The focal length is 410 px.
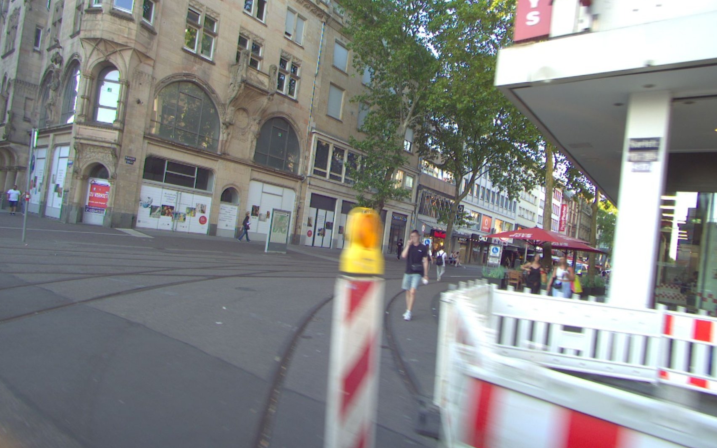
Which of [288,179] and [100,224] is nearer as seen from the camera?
[100,224]

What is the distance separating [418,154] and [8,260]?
3245 cm

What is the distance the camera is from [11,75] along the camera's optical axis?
93.9 ft

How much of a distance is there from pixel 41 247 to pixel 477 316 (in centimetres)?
1473

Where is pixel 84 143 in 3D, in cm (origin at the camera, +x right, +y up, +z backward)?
(-1400, 395, -2148)

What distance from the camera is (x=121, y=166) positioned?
72.5 ft

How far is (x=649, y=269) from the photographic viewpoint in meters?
6.03

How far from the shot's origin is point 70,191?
71.3 ft

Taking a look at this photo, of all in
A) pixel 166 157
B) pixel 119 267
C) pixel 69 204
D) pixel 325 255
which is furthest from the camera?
pixel 325 255

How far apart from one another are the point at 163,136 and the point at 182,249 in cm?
799

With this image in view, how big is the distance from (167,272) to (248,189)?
687 inches

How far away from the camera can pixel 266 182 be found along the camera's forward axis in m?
29.8

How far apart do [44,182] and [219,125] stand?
10841mm

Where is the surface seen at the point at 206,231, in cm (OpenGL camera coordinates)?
(-971, -47, -2653)

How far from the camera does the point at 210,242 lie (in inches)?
959

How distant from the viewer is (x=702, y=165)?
8.55 meters

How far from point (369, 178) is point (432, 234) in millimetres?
19171

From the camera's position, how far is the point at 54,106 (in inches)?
996

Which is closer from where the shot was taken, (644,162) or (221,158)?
(644,162)

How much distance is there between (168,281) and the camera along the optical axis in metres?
10.1

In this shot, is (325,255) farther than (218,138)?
Yes

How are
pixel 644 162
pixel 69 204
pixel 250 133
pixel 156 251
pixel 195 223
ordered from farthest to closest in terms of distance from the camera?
pixel 250 133
pixel 195 223
pixel 69 204
pixel 156 251
pixel 644 162

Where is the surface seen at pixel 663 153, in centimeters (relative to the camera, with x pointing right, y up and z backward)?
(448, 99, -603)
